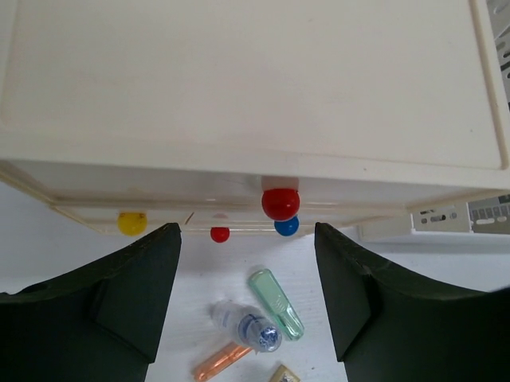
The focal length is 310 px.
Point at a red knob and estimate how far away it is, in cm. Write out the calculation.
Pixel: (280, 202)
Edges: (262, 204), (299, 204)
Span in the image = 299 - 262 = 37 px
Physical span ≈ 1.8 cm
Depth = focal length × physical span / span in the image = 310 × 1.8 / 37 = 15.1 cm
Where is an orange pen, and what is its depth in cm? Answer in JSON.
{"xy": [233, 352], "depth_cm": 30.3}
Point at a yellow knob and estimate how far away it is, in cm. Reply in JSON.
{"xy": [131, 223], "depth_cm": 20.4}
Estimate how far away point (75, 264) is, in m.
0.30
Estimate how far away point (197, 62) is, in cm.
11.5
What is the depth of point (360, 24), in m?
0.14
